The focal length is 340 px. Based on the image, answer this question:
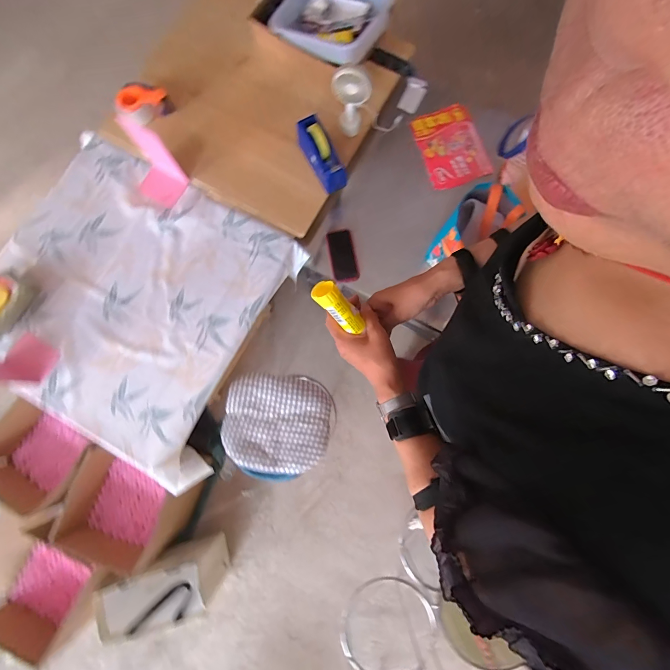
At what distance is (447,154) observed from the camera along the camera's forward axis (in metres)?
1.160

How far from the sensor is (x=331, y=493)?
1410 mm

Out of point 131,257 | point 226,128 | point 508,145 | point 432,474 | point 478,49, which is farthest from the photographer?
point 478,49

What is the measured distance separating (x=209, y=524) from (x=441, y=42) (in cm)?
254.6

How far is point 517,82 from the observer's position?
1.876 m

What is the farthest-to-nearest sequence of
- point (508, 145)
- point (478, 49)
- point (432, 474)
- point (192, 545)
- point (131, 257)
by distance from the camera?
point (478, 49), point (192, 545), point (131, 257), point (508, 145), point (432, 474)

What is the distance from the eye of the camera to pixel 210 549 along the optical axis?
1298mm

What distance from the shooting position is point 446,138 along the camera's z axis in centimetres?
116.7

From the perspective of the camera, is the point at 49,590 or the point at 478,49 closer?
the point at 49,590

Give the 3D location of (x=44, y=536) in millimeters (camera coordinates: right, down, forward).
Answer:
(-943, 656, 1093)

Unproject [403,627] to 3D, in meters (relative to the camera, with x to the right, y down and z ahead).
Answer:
(0.267, 1.137, 1.307)

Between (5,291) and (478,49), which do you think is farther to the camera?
(478,49)

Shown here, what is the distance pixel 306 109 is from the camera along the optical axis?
1146mm

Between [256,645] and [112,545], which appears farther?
[256,645]

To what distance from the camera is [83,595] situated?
41.80 inches

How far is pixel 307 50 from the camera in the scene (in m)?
1.094

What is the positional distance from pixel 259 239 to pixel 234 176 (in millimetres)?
265

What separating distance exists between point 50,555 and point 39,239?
1.054 metres

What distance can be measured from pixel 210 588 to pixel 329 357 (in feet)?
3.242

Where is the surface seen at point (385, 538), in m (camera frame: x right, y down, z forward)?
(0.210, 0.839, 1.388)

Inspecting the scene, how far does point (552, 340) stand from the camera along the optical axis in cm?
19.3

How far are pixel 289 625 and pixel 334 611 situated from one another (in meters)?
0.184

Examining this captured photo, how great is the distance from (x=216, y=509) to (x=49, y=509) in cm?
55.3
